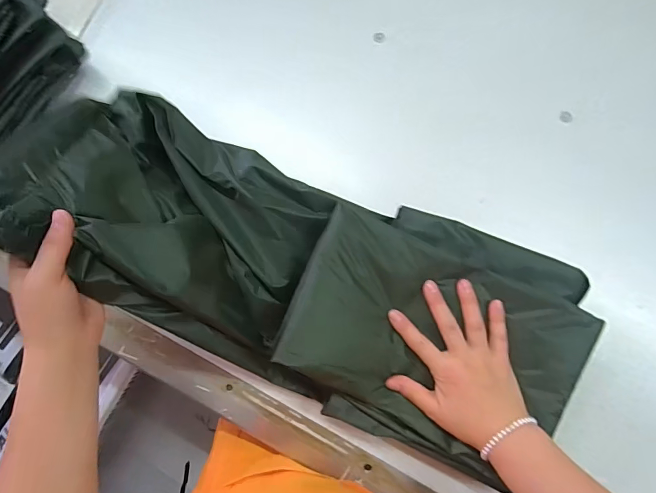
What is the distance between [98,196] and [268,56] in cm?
37.6

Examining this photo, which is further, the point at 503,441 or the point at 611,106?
the point at 611,106

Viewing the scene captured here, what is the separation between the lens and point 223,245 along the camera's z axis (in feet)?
1.318

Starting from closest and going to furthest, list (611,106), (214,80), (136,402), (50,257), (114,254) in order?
(50,257) < (114,254) < (214,80) < (611,106) < (136,402)

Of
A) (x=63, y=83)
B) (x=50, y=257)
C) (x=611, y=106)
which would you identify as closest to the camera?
(x=50, y=257)

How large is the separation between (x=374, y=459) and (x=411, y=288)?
0.658ft

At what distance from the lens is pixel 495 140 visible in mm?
703

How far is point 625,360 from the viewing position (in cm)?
47.3

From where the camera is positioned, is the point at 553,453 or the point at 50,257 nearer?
the point at 50,257

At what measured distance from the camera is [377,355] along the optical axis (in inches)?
16.16

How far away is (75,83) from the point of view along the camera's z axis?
0.498 m

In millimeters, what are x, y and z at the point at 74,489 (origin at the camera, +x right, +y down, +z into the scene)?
(-190, 181, 274)

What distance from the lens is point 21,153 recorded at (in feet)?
0.961

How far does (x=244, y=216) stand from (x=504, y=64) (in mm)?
492

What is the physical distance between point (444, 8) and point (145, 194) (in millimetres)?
520

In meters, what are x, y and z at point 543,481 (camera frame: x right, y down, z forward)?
(0.171, 0.191, 0.339)

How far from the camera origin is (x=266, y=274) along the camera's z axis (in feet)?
1.362

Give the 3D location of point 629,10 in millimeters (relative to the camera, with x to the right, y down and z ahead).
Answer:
(386, -305, 578)

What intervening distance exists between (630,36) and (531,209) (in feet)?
0.854

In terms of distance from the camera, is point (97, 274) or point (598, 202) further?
point (598, 202)

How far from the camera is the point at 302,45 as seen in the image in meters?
0.606

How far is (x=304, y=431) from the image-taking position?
456 mm

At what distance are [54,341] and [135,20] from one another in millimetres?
458
